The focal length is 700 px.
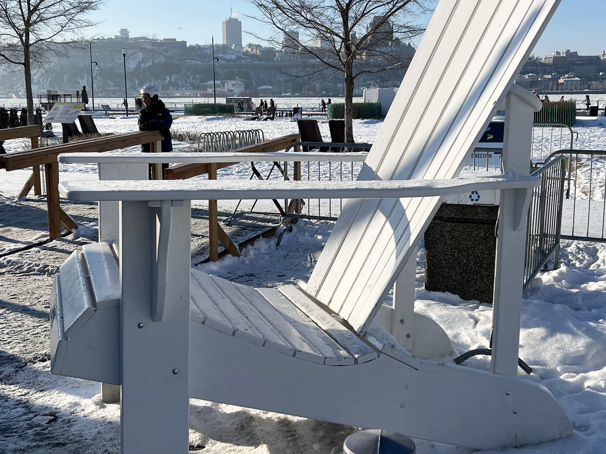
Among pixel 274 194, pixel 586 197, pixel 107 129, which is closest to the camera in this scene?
pixel 274 194

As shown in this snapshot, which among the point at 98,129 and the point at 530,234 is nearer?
the point at 530,234

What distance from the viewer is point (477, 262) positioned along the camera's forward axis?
16.0ft

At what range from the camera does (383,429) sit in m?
2.57

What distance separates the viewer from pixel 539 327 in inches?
156

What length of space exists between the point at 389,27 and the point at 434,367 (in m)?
17.1

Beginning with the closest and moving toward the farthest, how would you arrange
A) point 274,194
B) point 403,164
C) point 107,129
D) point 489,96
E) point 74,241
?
1. point 274,194
2. point 489,96
3. point 403,164
4. point 74,241
5. point 107,129

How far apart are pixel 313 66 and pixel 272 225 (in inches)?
575

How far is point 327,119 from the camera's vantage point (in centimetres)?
3625

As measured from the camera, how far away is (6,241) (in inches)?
279

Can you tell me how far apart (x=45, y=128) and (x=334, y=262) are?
2596cm

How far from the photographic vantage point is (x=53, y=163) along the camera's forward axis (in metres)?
6.86

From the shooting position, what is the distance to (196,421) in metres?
3.12

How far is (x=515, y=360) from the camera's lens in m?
2.69

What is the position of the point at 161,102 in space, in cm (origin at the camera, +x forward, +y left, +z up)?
(1102, 222, 196)

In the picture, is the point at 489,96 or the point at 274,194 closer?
the point at 274,194

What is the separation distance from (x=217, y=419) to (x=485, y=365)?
1.40 meters

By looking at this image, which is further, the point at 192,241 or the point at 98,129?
the point at 98,129

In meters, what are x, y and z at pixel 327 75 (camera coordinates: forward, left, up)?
(40.64, -1.43, 8.87)

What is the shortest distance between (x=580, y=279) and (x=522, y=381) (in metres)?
2.81

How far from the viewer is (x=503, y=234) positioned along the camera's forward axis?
2561mm

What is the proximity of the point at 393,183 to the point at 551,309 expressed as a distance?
257 cm

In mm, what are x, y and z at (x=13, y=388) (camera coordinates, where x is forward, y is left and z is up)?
(3590, 1450, -806)
